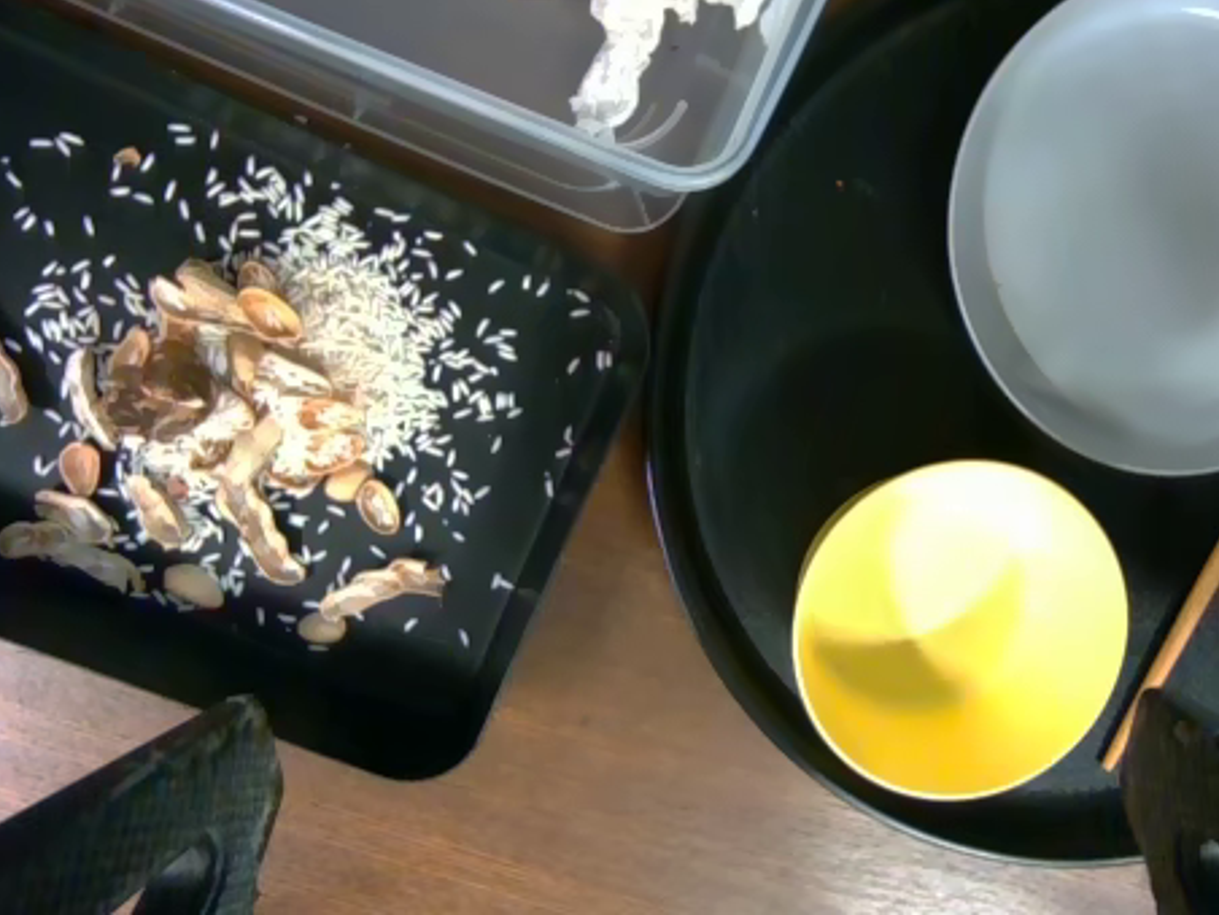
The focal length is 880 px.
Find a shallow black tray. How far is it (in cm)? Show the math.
Pixel: (378, 700)
Edges: (80, 662), (300, 130)
Apparent size = √((300 - 80)² + (662 - 130)²) = 576 px
Physical size ≈ 19.5 cm
Depth = focal length × physical size / apparent size = 880 × 19.5 / 576 = 29.8 cm
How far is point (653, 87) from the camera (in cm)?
30.6
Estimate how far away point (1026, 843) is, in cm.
35.3
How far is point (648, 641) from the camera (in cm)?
33.8
